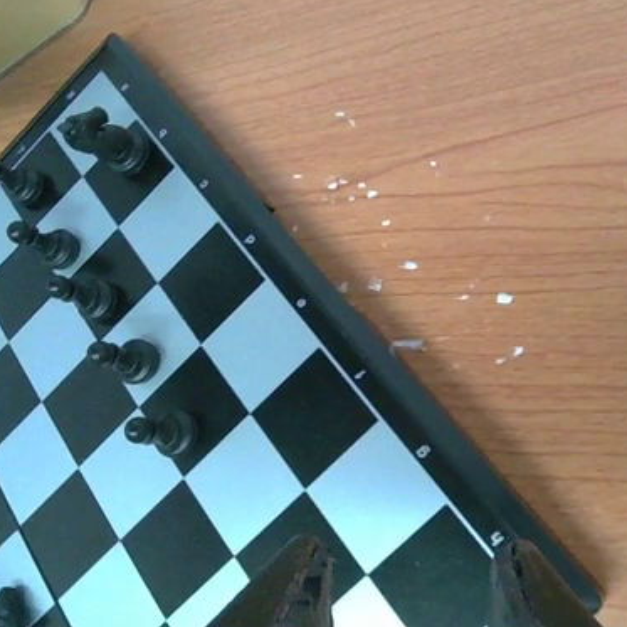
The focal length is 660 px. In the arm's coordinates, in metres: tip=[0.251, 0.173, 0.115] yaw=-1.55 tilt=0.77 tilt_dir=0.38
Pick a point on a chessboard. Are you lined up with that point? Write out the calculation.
Chessboard: pixel (14, 484)
Spot straight below the gripper: (535, 529)
Offset right in the image ≈ -0.184 m
Offset up in the image ≈ 0.014 m
Image right, in the arm's axes = (cos(yaw), sin(yaw)) = (cos(-1.55), sin(-1.55)) = (0.021, -1.000)
Image up, in the arm's axes = (-sin(yaw), cos(yaw)) = (1.000, 0.021)
Move = offset right × image right + offset up × image up = -0.184 × (0.021, -1.000) + 0.014 × (1.000, 0.021) = (0.010, 0.184) m
Target = tip + move = (0.251, 0.173) + (0.010, 0.184) = (0.261, 0.357) m
Distance to move = √(0.010² + 0.184²) = 0.184 m
Lined up (within 0.02 m)? 0.184 ≥ 0.02, so no
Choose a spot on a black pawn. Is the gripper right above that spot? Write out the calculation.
Black pawn: pixel (59, 246)
Spot straight below the gripper: (535, 529)
Offset right in the image ≈ -0.166 m
Offset up in the image ≈ 0.100 m
Image right, in the arm's axes = (cos(yaw), sin(yaw)) = (cos(-1.55), sin(-1.55)) = (0.021, -1.000)
Image up, in the arm's axes = (-sin(yaw), cos(yaw)) = (1.000, 0.021)
Move = offset right × image right + offset up × image up = -0.166 × (0.021, -1.000) + 0.100 × (1.000, 0.021) = (0.097, 0.168) m
Target = tip + move = (0.251, 0.173) + (0.097, 0.168) = (0.348, 0.341) m
Distance to move = √(0.097² + 0.168²) = 0.194 m
Lined up (within 0.02 m)? 0.194 ≥ 0.02, so no
